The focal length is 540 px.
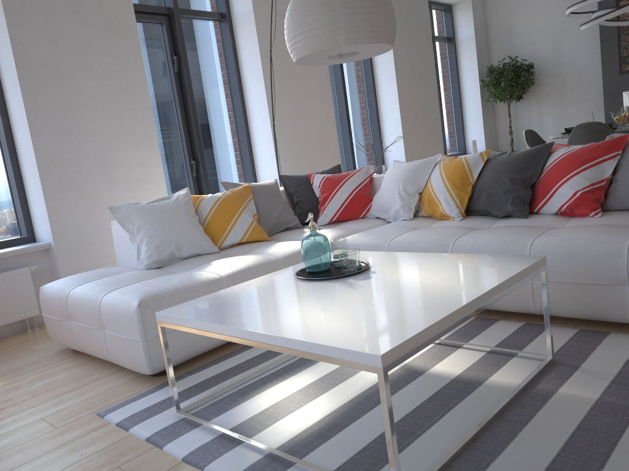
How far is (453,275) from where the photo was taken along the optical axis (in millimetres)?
2038

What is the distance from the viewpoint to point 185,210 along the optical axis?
346cm

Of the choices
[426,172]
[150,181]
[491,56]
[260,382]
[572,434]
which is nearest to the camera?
[572,434]

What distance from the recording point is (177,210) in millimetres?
3423

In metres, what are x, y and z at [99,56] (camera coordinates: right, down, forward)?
(-1.66, -1.39, 4.22)

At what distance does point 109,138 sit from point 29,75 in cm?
69

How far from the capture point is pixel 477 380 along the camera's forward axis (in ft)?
6.93

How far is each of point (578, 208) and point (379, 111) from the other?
4695mm

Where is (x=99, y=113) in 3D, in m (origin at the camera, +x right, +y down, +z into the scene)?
(-1.66, -0.95, 4.22)

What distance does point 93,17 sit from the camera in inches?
165

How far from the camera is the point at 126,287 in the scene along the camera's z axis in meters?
2.80

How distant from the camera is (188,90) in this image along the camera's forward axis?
5198 millimetres

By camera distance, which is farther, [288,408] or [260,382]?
[260,382]

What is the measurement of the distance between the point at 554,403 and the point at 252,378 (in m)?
1.25

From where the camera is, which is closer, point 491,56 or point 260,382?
point 260,382

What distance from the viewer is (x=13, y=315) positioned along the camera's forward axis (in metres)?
3.82

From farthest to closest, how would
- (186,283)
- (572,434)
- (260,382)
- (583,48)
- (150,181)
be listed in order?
(583,48), (150,181), (186,283), (260,382), (572,434)

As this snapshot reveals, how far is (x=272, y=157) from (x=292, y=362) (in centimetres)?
332

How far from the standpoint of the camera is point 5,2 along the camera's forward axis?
374 cm

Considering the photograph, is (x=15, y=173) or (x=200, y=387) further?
(x=15, y=173)

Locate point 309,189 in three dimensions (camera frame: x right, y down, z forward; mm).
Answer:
(-36, -360, 4290)

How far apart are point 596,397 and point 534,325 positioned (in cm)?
75

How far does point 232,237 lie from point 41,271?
1.59 metres
